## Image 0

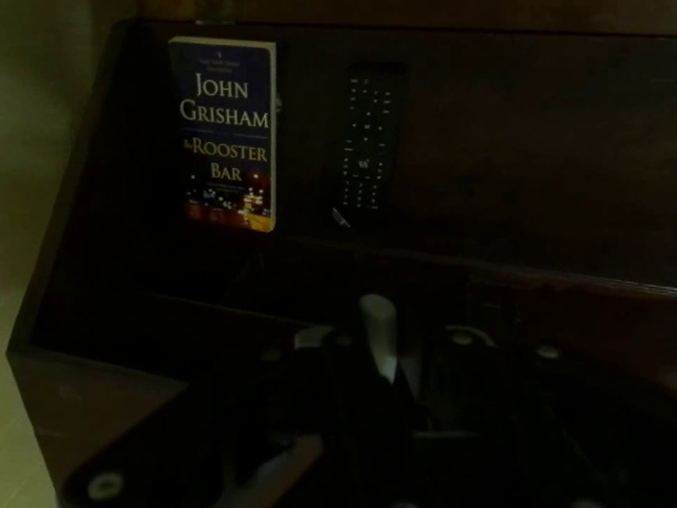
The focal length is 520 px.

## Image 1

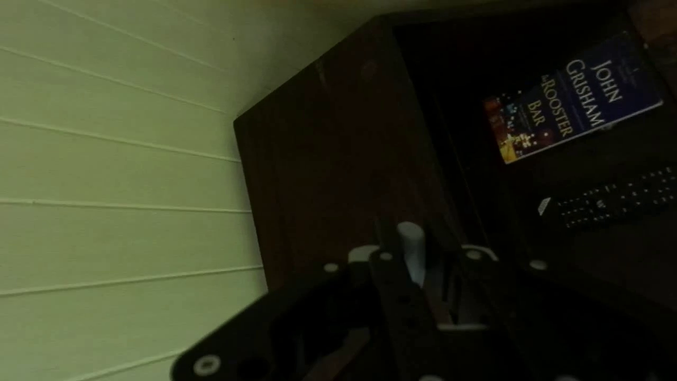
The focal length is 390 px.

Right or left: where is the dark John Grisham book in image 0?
left
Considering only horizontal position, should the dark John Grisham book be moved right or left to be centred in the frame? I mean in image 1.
left
